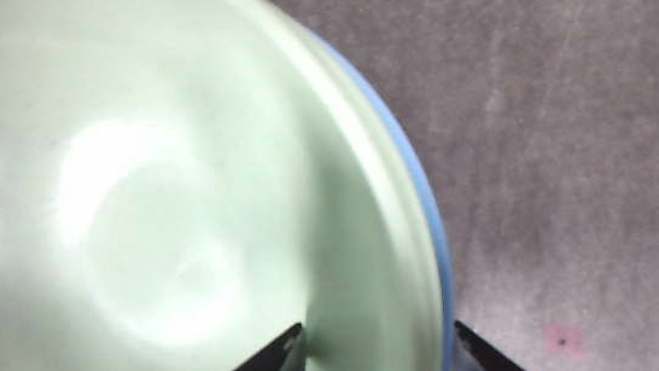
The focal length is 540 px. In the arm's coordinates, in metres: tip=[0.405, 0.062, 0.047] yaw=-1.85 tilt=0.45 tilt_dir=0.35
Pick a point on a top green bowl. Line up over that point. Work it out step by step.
Top green bowl: at (165, 221)
Spot straight below the gripper: (378, 336)
Error right in the picture ≈ -0.065 m
Error up in the picture ≈ 0.028 m
Picture right, in the arm's axes = (cos(yaw), sin(yaw)) = (cos(-1.85), sin(-1.85)) = (-0.276, -0.961)
Picture up, in the arm's axes = (-sin(yaw), cos(yaw)) = (0.961, -0.276)
Move = error right × picture right + error up × picture up = -0.065 × (-0.276, -0.961) + 0.028 × (0.961, -0.276) = (0.045, 0.055) m
Goal = tip + move = (0.405, 0.062) + (0.045, 0.055) = (0.450, 0.117) m
Length of the move = √(0.045² + 0.055²) = 0.071 m
Lined up before moving (within 0.02 m)? 0.071 ≥ 0.02, so no
